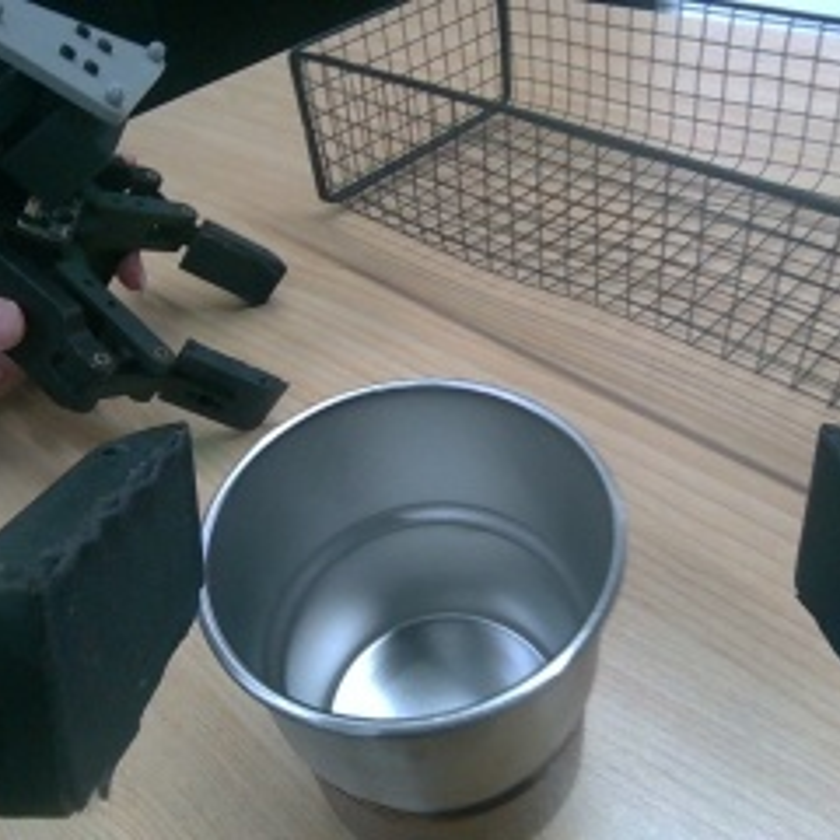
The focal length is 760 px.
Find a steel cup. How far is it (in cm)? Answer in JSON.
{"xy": [421, 593], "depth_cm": 20.8}
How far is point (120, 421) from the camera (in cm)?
30.0
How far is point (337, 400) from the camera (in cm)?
16.6
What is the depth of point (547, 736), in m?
0.131
